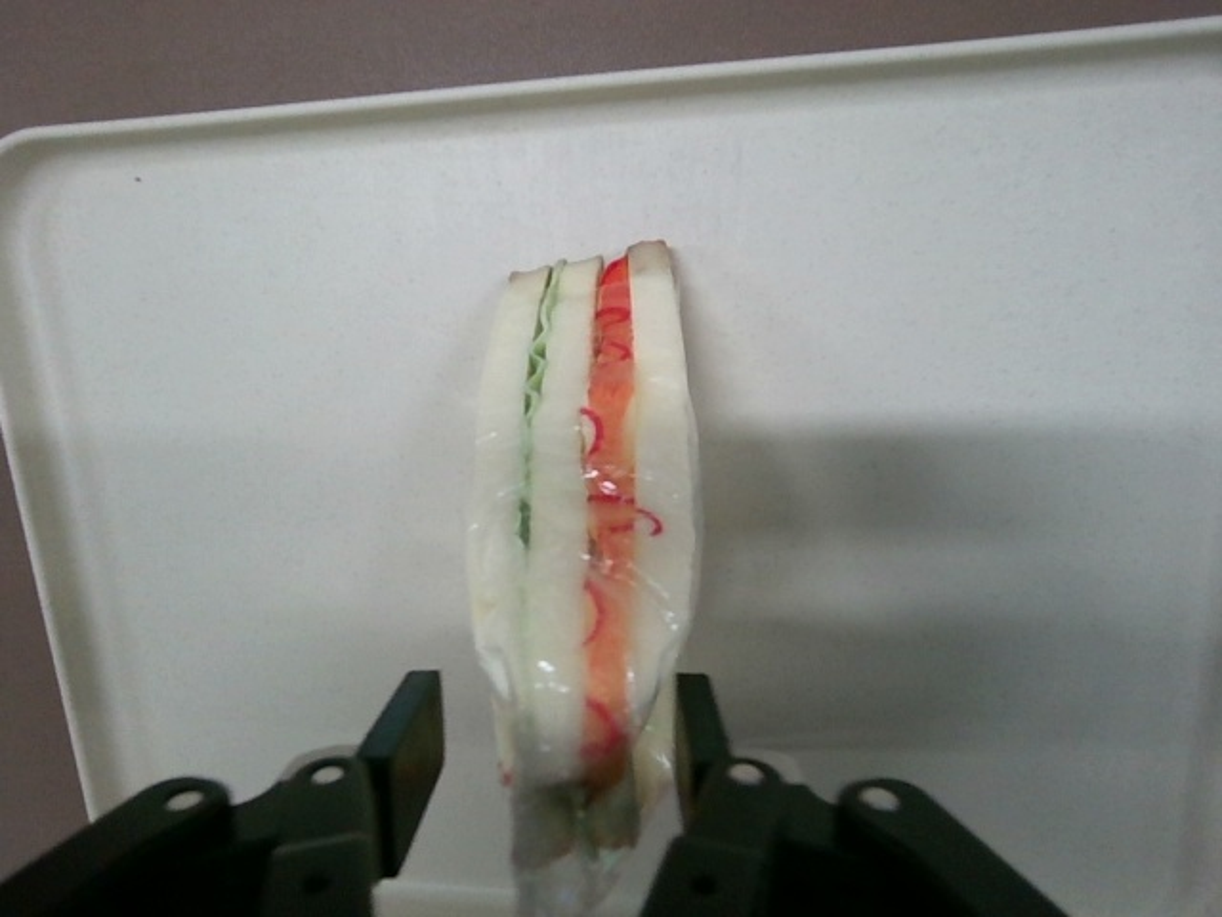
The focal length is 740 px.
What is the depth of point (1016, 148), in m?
0.189
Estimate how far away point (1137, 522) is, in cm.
20.5
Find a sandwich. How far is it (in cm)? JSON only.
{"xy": [583, 518], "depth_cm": 13.9}
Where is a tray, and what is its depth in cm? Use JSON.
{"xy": [955, 383], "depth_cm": 20.3}
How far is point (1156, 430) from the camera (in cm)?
19.9
